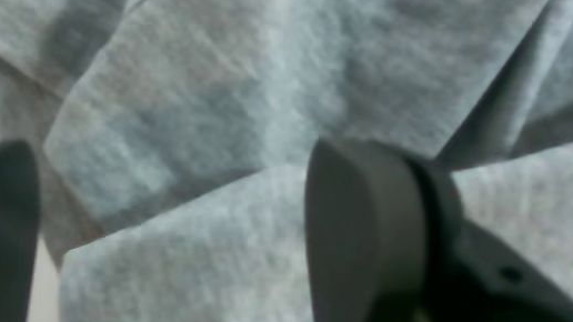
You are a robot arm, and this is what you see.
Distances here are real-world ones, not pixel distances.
How far are the spot at (3, 198) and the spot at (430, 96) from each other? No need to be exact. Answer in a sentence.
Answer:
The distance of the spot at (3, 198) from the spot at (430, 96) is about 110 mm.
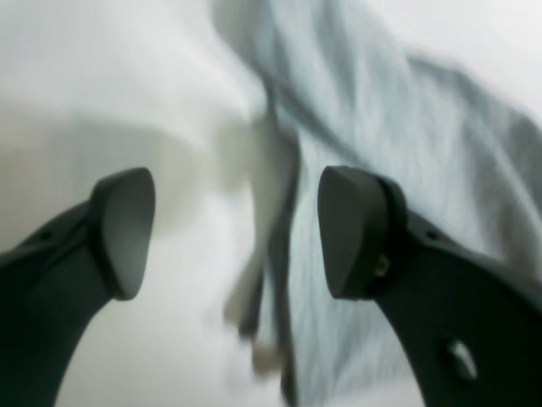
How far are the spot at (134, 137) and the spot at (467, 375) from each other? No need to be exact. Answer in a sentence.
Answer:
The distance of the spot at (134, 137) from the spot at (467, 375) is about 124 mm.
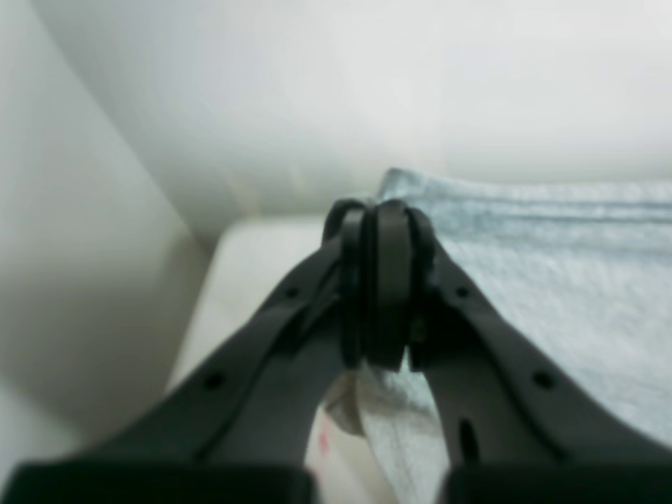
How far are the spot at (509, 386) and the spot at (355, 19) from each other? No need to be exact. Answer in a sentence.
Answer:
The distance of the spot at (509, 386) from the spot at (355, 19) is about 506 mm.
